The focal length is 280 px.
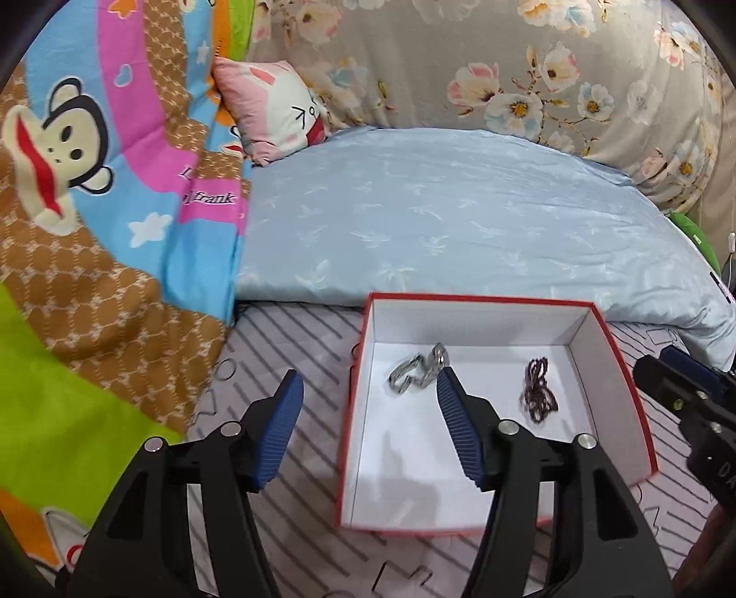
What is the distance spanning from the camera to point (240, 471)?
0.060 m

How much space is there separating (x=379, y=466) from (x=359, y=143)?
0.802 meters

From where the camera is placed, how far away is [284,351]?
0.888 feet

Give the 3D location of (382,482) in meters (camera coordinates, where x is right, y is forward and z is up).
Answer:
(0.011, 0.177, -0.136)

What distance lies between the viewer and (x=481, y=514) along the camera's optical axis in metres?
0.150

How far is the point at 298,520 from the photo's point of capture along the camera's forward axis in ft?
0.502

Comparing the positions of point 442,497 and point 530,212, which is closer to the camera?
point 442,497

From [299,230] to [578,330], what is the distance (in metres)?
0.368

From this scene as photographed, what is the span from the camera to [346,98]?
0.785m

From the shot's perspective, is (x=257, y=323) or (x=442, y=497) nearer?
(x=442, y=497)

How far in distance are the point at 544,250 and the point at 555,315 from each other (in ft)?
0.489

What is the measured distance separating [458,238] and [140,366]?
1.362ft

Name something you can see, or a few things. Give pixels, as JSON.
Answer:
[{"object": "red box", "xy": [637, 415]}]

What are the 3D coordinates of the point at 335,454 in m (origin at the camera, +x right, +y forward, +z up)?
(-0.025, 0.195, -0.121)

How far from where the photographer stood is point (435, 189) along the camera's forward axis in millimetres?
476

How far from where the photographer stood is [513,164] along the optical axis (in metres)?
0.645

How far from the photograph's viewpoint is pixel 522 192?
1.639 ft

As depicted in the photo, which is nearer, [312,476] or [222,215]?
[312,476]
